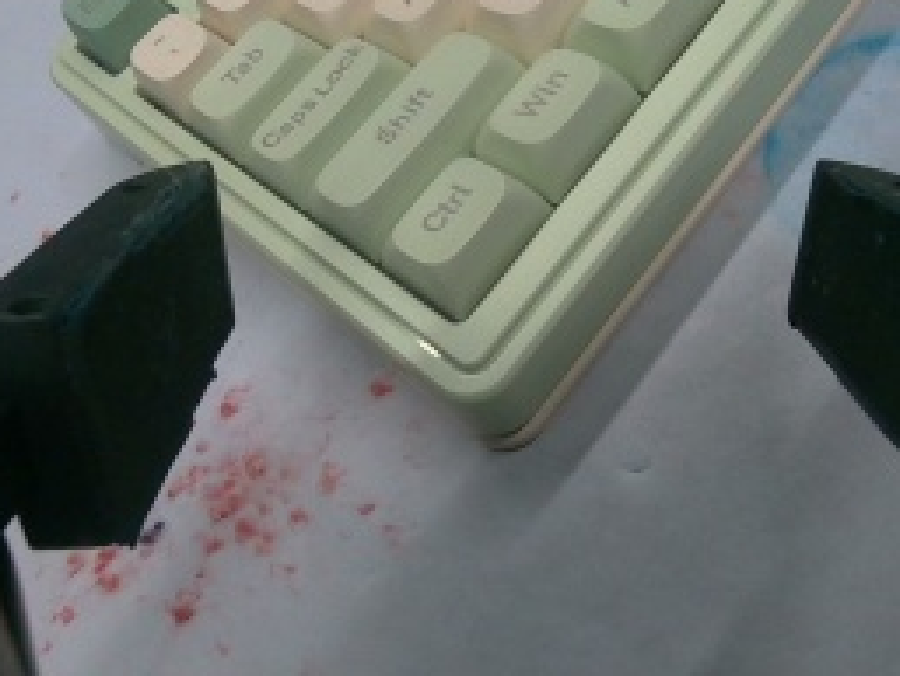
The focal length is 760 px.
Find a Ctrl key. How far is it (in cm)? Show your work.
Position in the image: (460, 236)
Endpoints: (417, 294), (505, 176)
Size in pixels = sqrt((505 - 417)**2 + (294 - 176)**2) = 147 px
True size ~ 2.2 cm
Depth = focal length * true size / size in pixels = 760 * 2.2 / 147 = 11.4 cm
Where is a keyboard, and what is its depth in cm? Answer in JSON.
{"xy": [474, 36], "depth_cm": 12.6}
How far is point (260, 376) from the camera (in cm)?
14.6
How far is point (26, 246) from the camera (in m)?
0.190
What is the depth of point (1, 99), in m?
0.229
